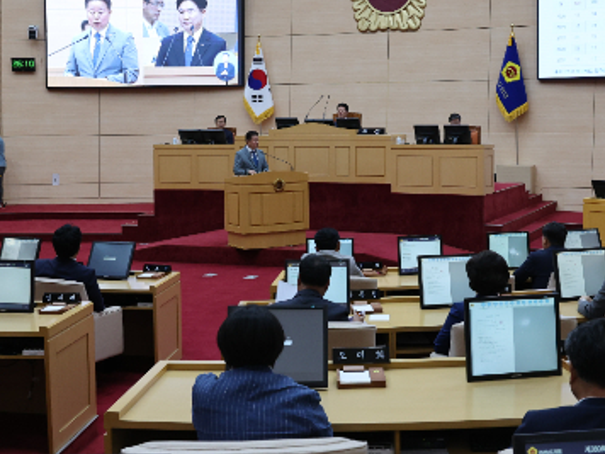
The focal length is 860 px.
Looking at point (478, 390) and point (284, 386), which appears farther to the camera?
point (478, 390)

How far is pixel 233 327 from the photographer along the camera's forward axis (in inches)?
98.7

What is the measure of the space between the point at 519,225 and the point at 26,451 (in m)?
7.22

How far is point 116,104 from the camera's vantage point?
1378cm

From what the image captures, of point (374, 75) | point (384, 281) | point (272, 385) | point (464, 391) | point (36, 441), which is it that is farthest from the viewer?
point (374, 75)

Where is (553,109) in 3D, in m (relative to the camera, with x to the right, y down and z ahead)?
(3.58, -1.67, 12.04)

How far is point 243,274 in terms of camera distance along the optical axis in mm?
9585

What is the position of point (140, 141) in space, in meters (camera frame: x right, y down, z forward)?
(-2.57, -1.36, 13.80)

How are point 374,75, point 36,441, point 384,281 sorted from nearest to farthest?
point 36,441 → point 384,281 → point 374,75

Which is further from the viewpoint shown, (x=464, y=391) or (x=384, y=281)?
(x=384, y=281)

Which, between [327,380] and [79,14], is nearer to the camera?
[327,380]

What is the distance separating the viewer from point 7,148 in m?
14.0

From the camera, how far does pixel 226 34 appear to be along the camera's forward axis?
43.6 ft

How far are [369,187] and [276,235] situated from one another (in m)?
1.60

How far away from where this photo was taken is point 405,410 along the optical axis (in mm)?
2962

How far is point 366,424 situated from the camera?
2.82m

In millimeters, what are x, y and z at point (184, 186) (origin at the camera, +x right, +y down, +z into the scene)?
(-1564, -552, 11553)

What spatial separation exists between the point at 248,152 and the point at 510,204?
3.60m

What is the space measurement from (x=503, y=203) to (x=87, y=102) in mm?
6874

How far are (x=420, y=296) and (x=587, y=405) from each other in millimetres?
2839

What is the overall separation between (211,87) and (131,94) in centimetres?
130

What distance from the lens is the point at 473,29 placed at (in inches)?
488

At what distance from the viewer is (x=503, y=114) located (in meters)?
12.3
